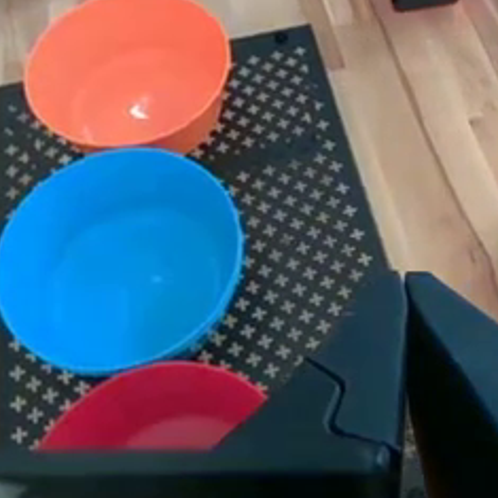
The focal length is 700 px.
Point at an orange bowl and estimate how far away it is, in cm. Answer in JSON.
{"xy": [128, 64], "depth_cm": 45.7}
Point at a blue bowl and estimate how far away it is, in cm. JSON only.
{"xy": [117, 261], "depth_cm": 37.5}
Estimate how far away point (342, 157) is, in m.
0.428
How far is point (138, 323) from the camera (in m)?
0.357
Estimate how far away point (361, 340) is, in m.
0.081
